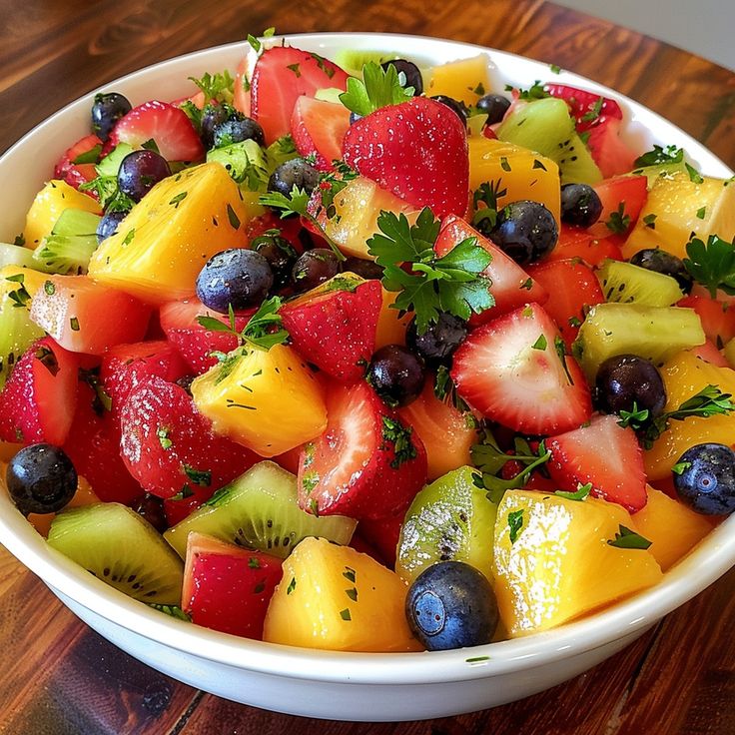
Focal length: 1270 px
depth at the blueberry at (451, 606) ... 22 centimeters.
width of the red fruit piece at (521, 374) ... 3 centimeters.
width of the parsley sprig at (429, 269) ... 3 centimeters.
the red fruit piece at (521, 374) distance from the yellow pineapple piece at (175, 235) ... 8 centimeters.
